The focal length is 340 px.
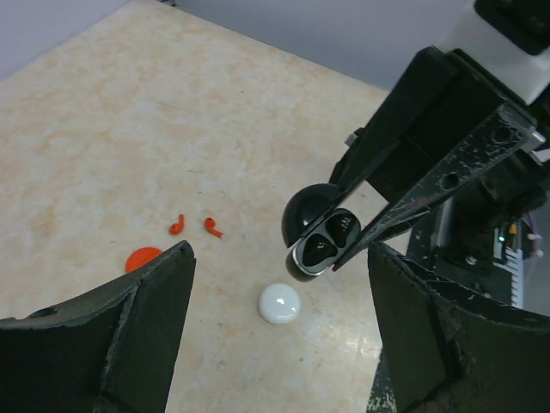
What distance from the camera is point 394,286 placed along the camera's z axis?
11.3 cm

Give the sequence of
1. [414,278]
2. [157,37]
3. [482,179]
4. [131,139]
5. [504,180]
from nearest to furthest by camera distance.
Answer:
[414,278], [504,180], [482,179], [131,139], [157,37]

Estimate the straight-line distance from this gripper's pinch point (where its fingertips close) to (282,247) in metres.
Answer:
0.311

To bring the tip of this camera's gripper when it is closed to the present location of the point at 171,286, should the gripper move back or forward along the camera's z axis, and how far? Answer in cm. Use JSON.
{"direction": "back", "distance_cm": 3.3}

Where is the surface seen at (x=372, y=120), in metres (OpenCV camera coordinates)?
(0.053, -0.049, 0.192)

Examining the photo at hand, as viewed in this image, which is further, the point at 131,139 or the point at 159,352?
the point at 131,139

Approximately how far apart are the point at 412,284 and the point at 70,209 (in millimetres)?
468

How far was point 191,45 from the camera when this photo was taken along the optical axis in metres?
0.675

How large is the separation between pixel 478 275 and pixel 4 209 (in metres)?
0.643

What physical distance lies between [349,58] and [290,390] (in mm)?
663

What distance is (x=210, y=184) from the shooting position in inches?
19.58

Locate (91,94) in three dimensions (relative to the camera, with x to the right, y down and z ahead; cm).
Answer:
(-31.7, -19.0, 56.1)

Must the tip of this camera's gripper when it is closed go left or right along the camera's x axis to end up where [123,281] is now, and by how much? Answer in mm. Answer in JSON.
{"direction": "left", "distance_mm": 47}

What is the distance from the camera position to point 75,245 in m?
0.417

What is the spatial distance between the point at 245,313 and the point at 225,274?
0.056m

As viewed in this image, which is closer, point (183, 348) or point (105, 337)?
point (105, 337)

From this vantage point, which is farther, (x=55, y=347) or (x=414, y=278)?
(x=414, y=278)

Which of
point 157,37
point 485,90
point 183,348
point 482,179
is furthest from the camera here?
point 157,37

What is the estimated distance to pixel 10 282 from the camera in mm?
383

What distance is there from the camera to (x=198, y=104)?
0.584m

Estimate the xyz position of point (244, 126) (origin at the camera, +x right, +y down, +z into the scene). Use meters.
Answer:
(-0.059, -0.136, 0.571)

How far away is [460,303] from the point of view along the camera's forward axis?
3.22 inches

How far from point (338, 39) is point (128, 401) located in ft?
2.537

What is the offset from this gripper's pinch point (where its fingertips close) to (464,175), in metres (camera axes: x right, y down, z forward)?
(0.097, -0.036, 0.027)

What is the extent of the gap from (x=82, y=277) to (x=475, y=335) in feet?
1.422

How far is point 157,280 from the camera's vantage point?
10.4cm

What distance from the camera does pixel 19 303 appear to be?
0.372 m
